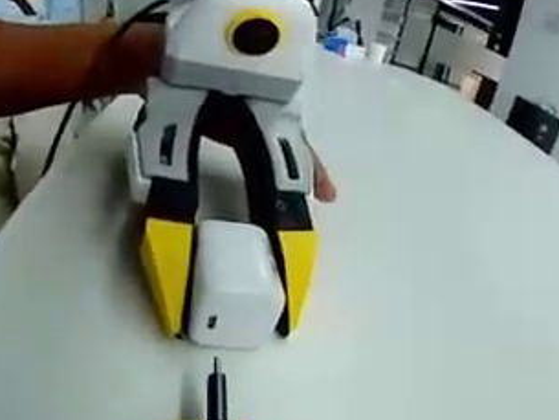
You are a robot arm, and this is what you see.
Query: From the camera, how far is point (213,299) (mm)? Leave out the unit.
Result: 146
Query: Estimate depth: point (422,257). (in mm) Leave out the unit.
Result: 270
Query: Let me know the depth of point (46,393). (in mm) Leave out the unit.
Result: 113
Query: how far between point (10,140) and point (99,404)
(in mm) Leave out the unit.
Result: 1015
